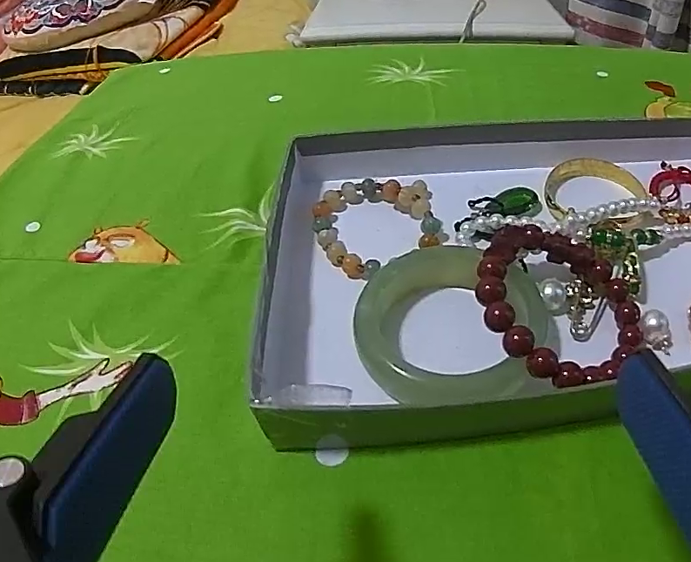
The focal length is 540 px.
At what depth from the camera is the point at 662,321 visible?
20.0 cm

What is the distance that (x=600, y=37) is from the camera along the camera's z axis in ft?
2.968

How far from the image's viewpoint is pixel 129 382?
0.103m

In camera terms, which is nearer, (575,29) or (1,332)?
(1,332)

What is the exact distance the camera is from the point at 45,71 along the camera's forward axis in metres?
0.883

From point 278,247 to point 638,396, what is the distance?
0.172m

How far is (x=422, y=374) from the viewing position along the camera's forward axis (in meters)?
0.193

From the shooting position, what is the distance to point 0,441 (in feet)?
0.660

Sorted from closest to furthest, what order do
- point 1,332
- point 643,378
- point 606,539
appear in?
point 643,378
point 606,539
point 1,332

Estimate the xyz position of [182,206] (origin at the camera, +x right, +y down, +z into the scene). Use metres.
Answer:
(-0.098, -0.042, 0.309)

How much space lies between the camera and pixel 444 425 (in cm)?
18.1

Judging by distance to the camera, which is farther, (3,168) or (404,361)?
(3,168)

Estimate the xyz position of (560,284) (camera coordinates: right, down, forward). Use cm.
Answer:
(9.5, 0.3, 22.5)

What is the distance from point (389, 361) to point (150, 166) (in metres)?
0.232

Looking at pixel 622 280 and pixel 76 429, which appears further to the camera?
pixel 622 280

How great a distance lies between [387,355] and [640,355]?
113mm

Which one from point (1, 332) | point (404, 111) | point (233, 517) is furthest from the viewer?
point (404, 111)

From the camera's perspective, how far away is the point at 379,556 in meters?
0.164

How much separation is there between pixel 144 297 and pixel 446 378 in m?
0.154

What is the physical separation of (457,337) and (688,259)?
0.132 metres

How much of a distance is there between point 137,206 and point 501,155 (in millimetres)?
222

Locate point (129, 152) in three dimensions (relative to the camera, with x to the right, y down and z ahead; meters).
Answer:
(-0.159, -0.088, 0.362)

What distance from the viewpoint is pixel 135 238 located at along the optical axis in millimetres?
291
